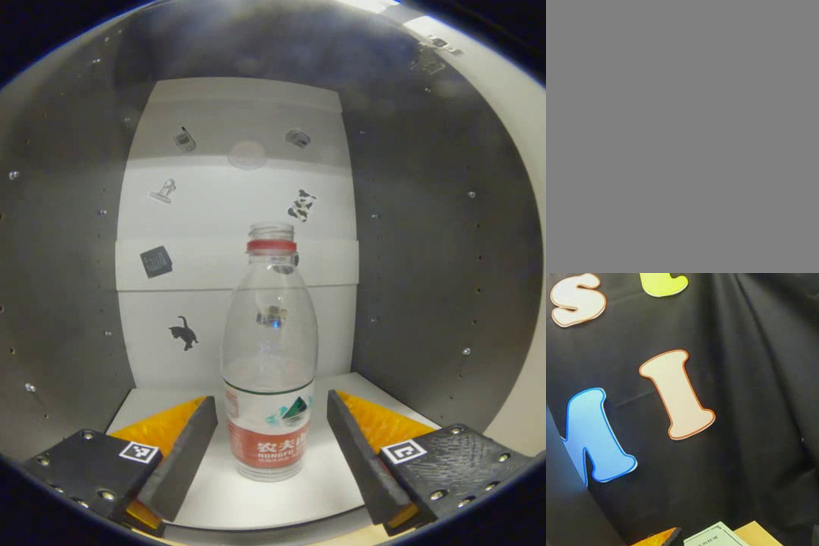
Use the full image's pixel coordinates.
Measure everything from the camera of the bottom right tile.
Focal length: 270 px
**Question:** Please tell me the depth of the surface at (716, 513) as seen from the camera. Use millimeters. Number only.
**Answer:** 818

**Question:** Please tell me the depth of the surface at (559, 473) as seen from the camera. Use millimeters. Number only.
**Answer:** 453

**Question:** Please tell me the depth of the surface at (681, 468) as seen from the camera. Use millimeters. Number only.
**Answer:** 808

